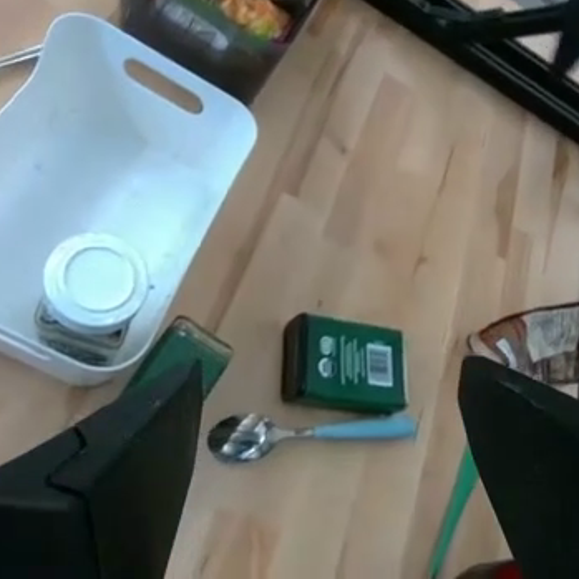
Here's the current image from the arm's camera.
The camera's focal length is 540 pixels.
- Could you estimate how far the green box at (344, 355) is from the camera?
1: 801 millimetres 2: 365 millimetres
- 2
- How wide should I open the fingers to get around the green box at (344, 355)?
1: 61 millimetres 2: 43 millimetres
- 1
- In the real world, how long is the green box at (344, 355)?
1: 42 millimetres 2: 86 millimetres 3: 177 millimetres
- 2
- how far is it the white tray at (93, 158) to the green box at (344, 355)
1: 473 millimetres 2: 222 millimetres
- 2
